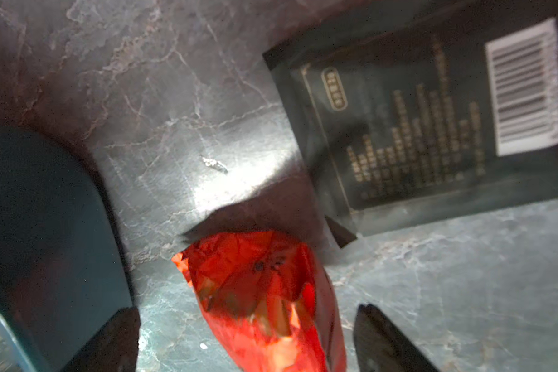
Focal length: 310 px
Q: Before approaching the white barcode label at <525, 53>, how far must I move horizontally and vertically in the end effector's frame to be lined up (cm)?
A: 7.8 centimetres to the right, 7.3 centimetres up
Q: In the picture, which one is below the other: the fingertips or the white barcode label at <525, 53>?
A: the fingertips
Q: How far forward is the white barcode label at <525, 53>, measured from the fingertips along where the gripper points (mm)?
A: 25 millimetres
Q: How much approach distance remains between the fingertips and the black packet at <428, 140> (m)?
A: 0.029 metres
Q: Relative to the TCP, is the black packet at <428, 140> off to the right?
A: yes
